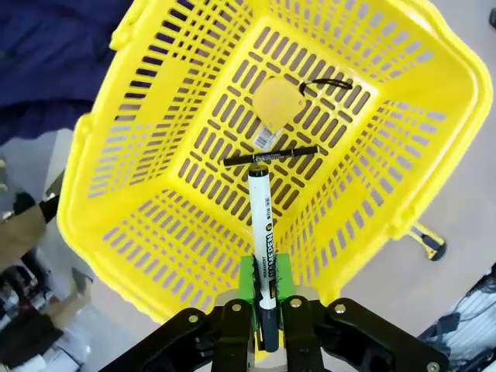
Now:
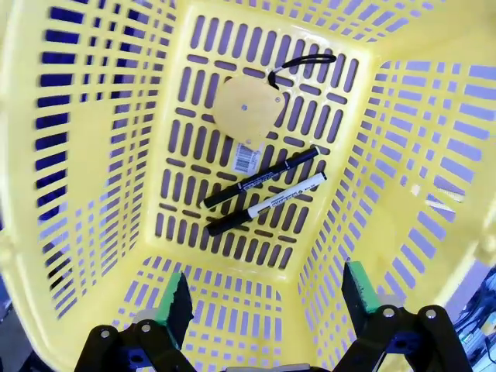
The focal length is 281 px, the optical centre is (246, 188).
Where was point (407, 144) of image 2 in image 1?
[375, 157]
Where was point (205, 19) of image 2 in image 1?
[270, 31]
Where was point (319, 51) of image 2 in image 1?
[343, 79]
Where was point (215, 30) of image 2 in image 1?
[274, 41]
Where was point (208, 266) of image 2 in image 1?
[208, 211]
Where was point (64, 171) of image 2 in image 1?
[144, 95]
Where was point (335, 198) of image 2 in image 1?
[320, 189]
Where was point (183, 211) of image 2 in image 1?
[206, 163]
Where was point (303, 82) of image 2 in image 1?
[324, 97]
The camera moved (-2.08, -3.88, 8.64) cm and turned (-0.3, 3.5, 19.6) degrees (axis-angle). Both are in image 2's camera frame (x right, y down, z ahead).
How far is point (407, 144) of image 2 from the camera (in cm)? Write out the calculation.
In image 1: (375, 157)
Lens distortion: too large to triangulate
Depth ≈ 17.7 cm
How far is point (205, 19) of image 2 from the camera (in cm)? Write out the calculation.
In image 1: (270, 31)
Lens distortion: too large to triangulate
Depth ≈ 23.1 cm
